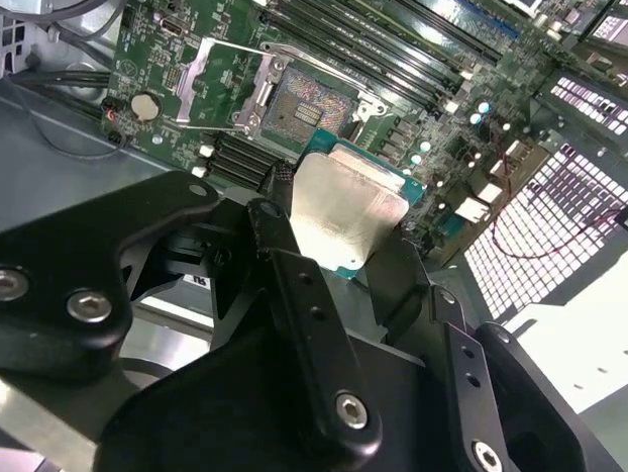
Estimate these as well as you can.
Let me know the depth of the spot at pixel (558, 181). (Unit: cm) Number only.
26.8
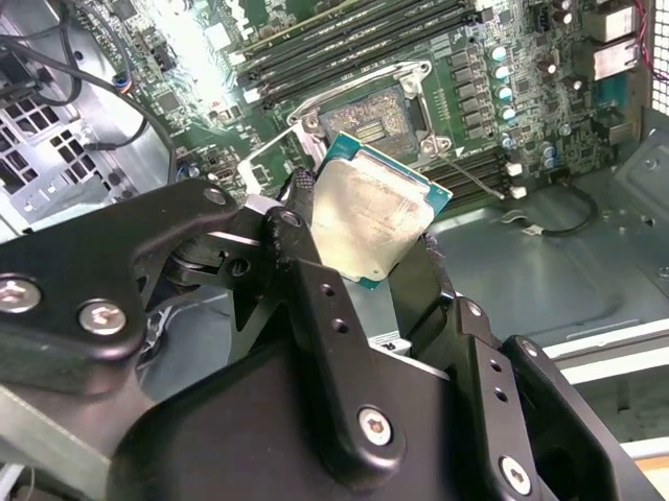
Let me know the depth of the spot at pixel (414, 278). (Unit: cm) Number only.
14.2
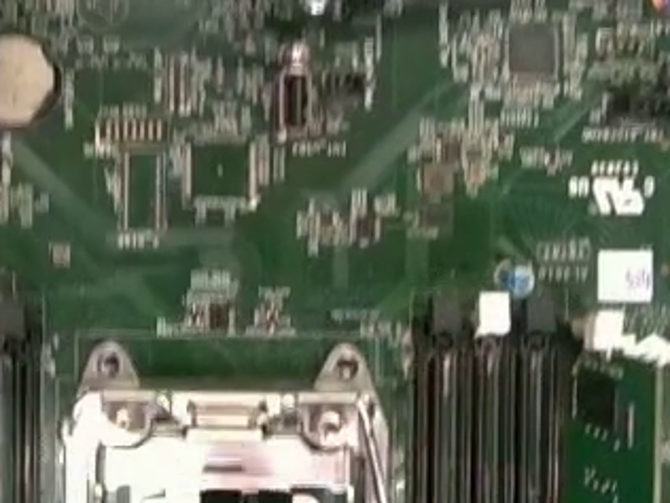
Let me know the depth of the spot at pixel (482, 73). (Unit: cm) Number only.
20.5
